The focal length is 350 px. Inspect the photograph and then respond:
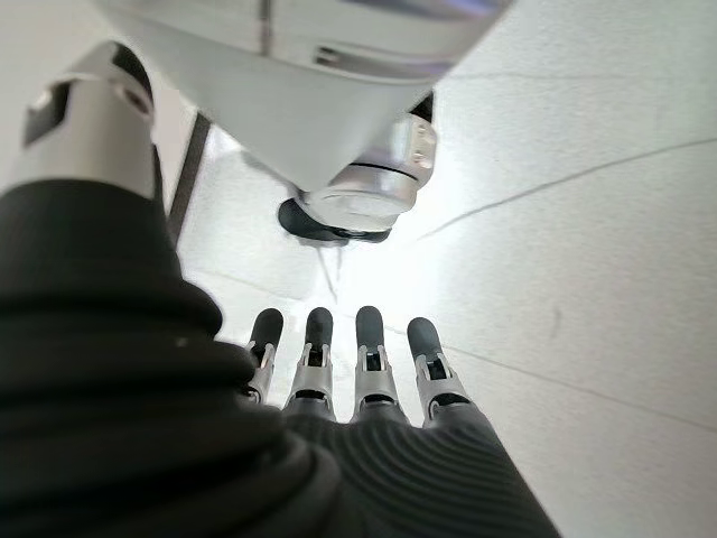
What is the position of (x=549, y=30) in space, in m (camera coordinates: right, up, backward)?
(0.338, 0.346, -0.567)

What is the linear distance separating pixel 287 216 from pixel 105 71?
0.467m

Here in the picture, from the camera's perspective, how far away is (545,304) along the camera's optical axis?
0.561 metres

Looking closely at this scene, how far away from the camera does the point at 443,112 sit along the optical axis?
0.559m

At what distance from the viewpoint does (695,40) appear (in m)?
0.579

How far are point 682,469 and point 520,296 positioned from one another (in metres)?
0.357

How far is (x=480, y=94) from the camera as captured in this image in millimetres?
560

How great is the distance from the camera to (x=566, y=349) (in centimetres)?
55.9

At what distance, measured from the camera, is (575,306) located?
1.838 feet

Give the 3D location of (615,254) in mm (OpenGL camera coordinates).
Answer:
(438, -6, -562)

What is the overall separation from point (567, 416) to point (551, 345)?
0.109 metres

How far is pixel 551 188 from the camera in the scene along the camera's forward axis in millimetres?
563

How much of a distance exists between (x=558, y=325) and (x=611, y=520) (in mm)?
305

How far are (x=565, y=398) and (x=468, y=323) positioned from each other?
0.184 meters

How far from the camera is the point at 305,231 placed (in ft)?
1.797

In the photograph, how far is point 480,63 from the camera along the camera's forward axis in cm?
55.9

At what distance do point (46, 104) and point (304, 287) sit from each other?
0.500 metres

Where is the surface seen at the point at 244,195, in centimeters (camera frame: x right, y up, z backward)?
(-14.1, 8.7, -55.5)
